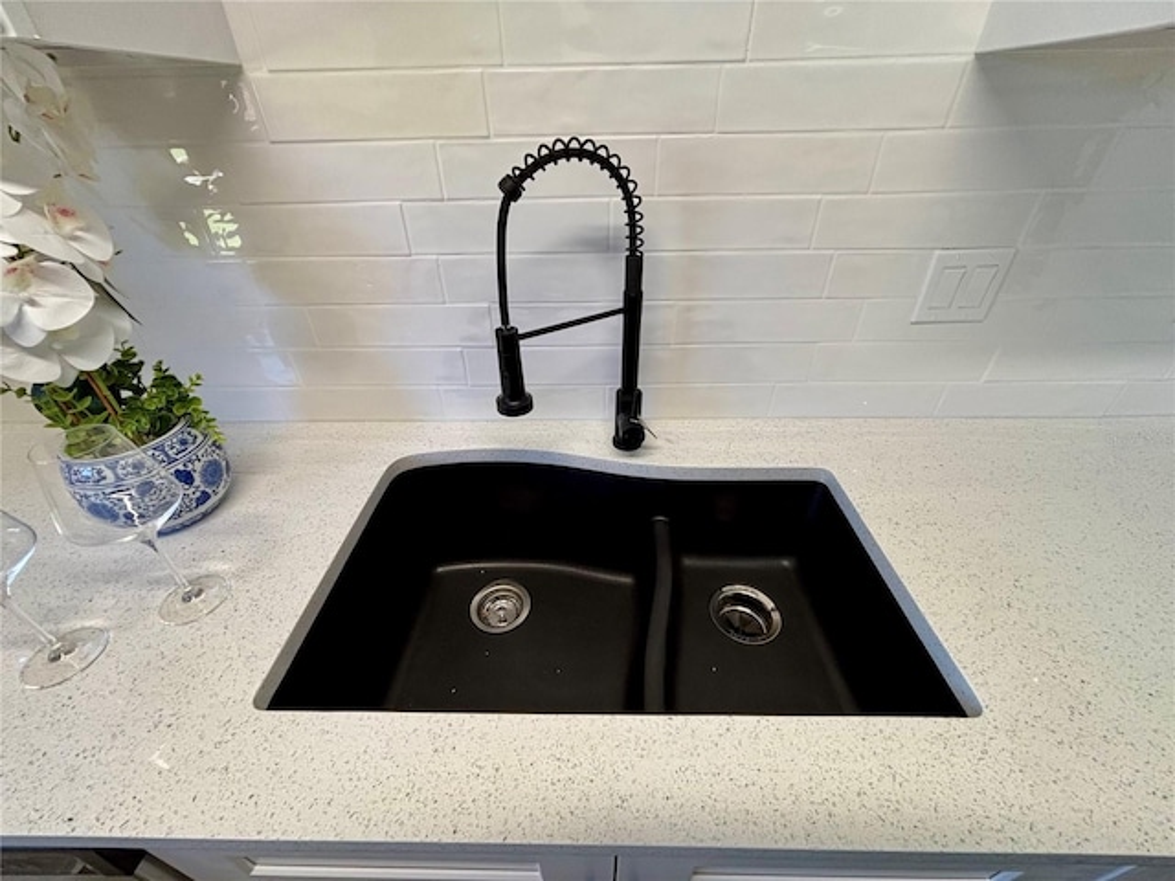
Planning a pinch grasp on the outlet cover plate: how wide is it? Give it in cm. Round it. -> 10
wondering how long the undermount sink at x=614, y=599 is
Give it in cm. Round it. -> 79
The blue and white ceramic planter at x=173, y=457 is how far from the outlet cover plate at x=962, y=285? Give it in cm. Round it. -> 96
